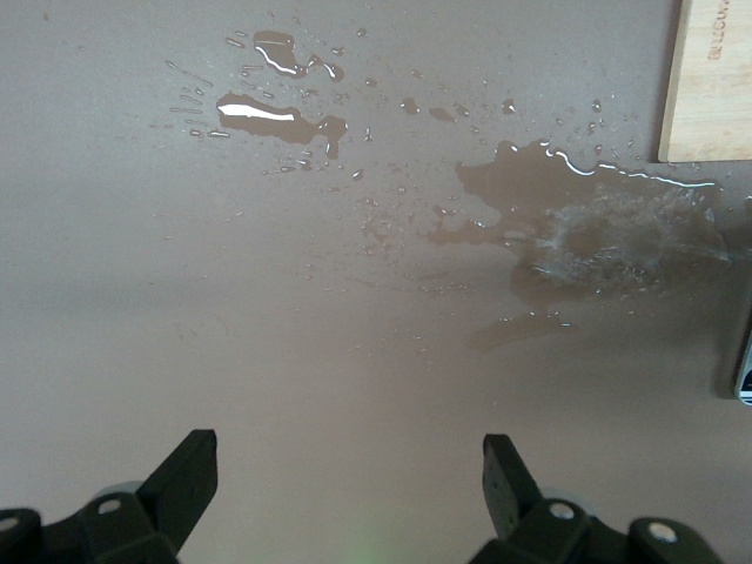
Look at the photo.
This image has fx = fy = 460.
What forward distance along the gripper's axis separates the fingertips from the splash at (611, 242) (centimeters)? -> About 29.8 cm, forward only.
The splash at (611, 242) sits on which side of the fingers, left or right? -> The answer is right.
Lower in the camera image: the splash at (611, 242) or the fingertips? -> The fingertips are lower in the camera image.
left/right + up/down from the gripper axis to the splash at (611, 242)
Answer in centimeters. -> Shift 24.2 cm right and 8.1 cm up.
